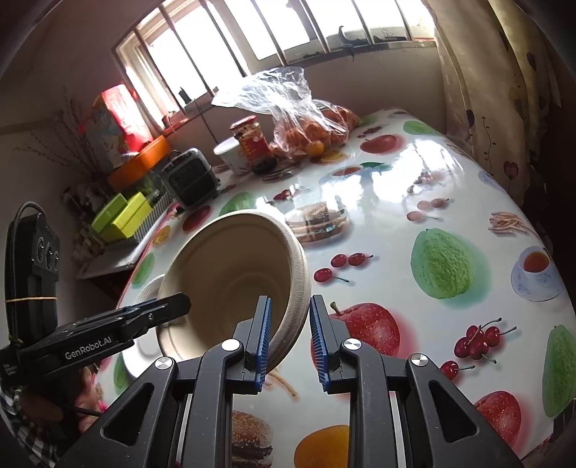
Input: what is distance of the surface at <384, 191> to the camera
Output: 30.1 centimetres
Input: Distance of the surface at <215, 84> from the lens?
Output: 59.8 centimetres
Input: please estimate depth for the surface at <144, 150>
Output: 61.5 centimetres
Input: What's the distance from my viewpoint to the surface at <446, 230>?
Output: 21.0 centimetres
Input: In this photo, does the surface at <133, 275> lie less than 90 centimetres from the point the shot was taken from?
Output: yes
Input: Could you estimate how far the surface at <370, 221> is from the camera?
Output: 27.1 centimetres
